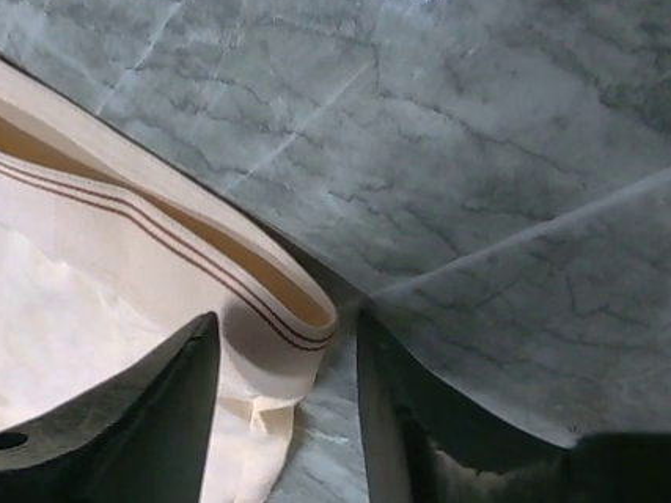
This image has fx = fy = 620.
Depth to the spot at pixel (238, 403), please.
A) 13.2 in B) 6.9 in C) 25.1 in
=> B
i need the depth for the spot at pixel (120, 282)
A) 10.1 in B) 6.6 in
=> B
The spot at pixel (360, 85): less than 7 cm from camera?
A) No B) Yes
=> A
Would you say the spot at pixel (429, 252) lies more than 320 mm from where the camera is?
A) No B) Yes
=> A
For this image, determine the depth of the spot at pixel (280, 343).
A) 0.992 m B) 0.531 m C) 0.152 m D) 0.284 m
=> C
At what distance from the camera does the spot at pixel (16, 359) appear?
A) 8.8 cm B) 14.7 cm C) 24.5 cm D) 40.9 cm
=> C
